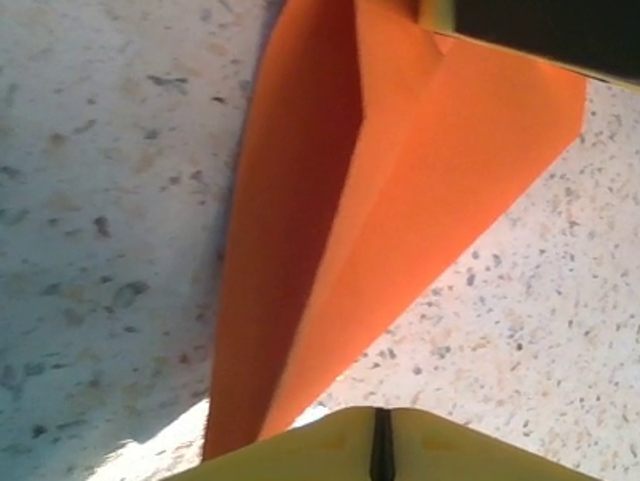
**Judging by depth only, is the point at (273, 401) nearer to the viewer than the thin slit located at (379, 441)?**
No.

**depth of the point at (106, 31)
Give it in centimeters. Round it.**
The depth is 10cm.

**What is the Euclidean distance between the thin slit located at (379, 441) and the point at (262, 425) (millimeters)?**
The distance is about 43mm.

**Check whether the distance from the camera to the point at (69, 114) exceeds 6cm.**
Yes.

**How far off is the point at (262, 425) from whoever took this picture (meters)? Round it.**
Roughly 0.12m.

